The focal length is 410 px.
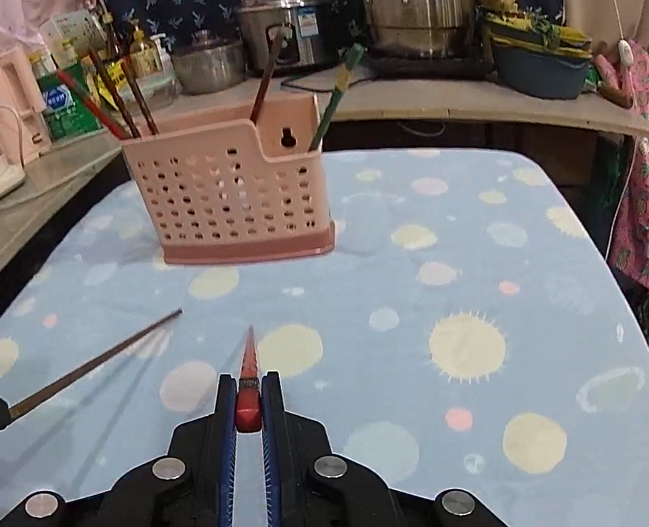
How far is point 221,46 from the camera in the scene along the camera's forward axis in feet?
2.90

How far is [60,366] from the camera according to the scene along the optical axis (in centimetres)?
31.5

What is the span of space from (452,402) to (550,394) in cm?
7.6

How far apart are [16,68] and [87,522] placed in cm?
85.0

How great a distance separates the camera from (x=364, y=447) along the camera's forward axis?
0.796 feet

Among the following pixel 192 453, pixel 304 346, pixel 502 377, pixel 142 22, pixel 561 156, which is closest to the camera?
pixel 192 453

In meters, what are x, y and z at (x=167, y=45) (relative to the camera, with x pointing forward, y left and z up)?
(1.161, 0.487, 0.738)

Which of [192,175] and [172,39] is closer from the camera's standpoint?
[192,175]

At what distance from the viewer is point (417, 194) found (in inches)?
19.03

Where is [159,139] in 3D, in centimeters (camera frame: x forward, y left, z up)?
(33.3, 14.2, 11.3)

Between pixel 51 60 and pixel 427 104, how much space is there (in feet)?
3.40

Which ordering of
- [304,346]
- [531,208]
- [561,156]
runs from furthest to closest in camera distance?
1. [561,156]
2. [531,208]
3. [304,346]

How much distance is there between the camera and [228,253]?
1.347 feet

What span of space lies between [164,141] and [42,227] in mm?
299

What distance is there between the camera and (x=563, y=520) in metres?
0.18

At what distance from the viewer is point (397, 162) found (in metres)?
0.56

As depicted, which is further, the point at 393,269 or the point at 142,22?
the point at 142,22

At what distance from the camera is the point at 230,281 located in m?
0.39

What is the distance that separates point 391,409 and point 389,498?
21.1 centimetres

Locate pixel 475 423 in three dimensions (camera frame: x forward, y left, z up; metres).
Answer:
(0.245, -0.103, -0.102)

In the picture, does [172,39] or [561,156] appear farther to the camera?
[172,39]

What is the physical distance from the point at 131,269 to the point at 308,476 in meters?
0.42

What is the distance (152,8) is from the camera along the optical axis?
1.07 metres
